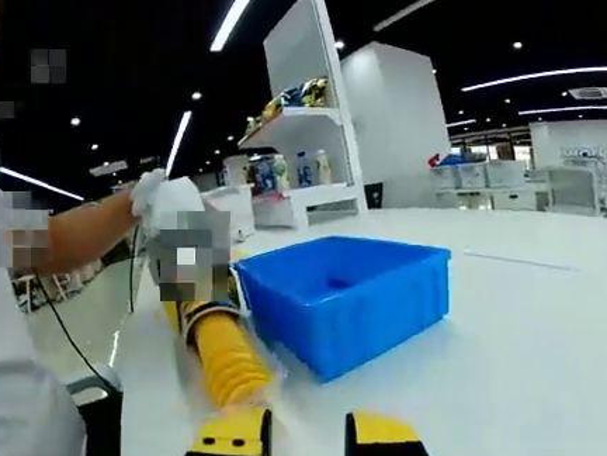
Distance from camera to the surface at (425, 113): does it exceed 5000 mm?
no
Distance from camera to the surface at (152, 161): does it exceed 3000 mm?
yes
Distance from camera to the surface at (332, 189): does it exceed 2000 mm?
no
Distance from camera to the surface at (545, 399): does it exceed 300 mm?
no
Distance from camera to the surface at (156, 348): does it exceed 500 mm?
no
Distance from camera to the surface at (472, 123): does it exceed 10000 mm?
no
